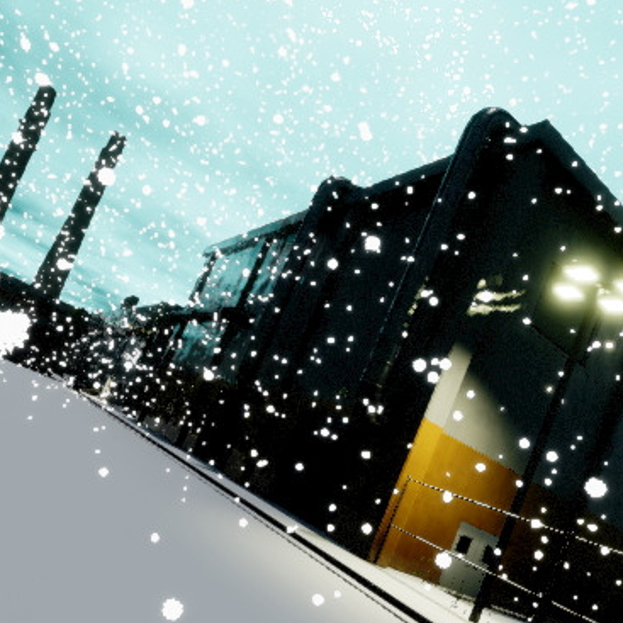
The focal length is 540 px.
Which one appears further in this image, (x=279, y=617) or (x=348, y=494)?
(x=348, y=494)

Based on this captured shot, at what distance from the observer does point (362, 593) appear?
40.3 ft

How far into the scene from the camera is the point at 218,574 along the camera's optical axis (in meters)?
8.49

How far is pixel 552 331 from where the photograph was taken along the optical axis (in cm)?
2189

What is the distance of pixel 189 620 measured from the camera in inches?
234

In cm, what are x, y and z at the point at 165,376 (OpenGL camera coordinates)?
(-1180, -538, -4275)

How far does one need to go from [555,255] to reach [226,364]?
64.7 ft

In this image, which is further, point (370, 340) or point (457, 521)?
point (370, 340)

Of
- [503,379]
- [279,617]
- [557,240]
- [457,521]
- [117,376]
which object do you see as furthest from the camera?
[117,376]

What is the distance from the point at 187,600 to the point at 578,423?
2034 centimetres

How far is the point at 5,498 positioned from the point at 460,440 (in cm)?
1525

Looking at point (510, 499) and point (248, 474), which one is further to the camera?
point (248, 474)

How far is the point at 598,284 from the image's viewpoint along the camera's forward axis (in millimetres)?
15768

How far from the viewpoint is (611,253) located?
23.6 metres

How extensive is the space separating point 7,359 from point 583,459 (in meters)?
61.1

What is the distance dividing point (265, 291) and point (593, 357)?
1866 centimetres

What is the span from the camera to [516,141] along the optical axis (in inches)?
809

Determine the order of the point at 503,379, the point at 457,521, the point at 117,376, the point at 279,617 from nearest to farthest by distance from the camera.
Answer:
the point at 279,617 < the point at 457,521 < the point at 503,379 < the point at 117,376

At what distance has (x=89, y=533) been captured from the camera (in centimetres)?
770

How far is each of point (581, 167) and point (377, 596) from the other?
16.5m

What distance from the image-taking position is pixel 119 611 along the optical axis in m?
5.35

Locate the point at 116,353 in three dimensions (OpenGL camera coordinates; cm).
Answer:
(-2181, -500, -5922)

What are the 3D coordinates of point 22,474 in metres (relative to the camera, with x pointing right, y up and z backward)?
(-5.53, -3.13, -9.69)
